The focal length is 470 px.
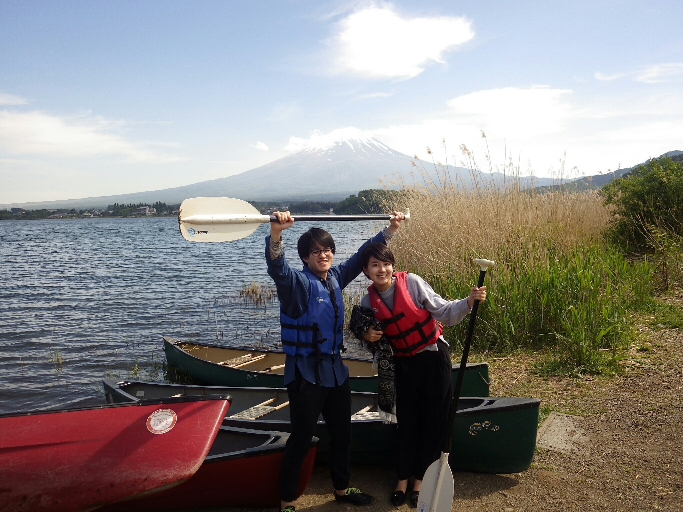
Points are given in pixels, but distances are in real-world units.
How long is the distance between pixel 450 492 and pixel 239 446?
1.58 m

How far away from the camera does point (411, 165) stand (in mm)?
8703

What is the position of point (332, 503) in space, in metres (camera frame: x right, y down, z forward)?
(-0.06, 1.63, 3.12)

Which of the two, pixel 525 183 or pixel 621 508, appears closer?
pixel 621 508

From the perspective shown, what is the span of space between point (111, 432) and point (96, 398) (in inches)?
165

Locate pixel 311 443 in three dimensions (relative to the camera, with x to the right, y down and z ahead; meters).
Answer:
(-0.19, 1.19, 3.01)

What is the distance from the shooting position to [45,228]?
75.8 metres

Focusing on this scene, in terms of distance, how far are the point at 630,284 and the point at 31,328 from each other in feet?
38.1

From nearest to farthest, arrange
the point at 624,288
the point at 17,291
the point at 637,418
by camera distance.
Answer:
the point at 637,418 → the point at 624,288 → the point at 17,291

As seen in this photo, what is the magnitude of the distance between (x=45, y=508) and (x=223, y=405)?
3.80ft

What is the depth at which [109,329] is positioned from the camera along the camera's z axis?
33.3 feet

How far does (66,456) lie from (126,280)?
626 inches

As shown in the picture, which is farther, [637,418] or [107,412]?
[637,418]

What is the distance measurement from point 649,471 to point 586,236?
5.11 meters

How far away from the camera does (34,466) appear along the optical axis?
2.83 metres

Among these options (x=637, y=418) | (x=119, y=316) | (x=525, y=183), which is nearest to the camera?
(x=637, y=418)

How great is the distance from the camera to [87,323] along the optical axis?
10.9 metres

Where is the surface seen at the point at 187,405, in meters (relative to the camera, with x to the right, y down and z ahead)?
(-0.97, 0.95, 2.98)

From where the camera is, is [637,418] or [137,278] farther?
[137,278]

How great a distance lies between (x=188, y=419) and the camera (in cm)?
294

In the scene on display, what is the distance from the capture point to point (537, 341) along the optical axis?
18.4 feet

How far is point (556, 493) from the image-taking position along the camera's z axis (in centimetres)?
300

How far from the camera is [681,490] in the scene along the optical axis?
282 centimetres
